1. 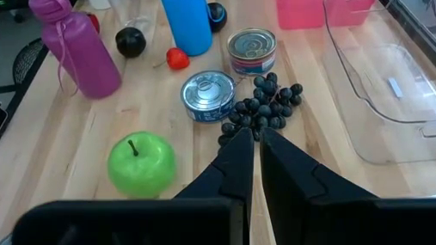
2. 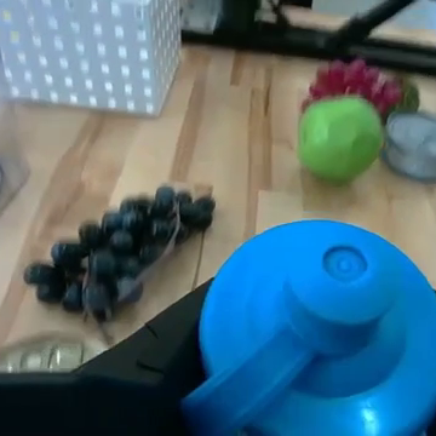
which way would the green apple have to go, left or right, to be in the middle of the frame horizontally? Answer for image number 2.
left
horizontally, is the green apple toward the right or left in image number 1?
left
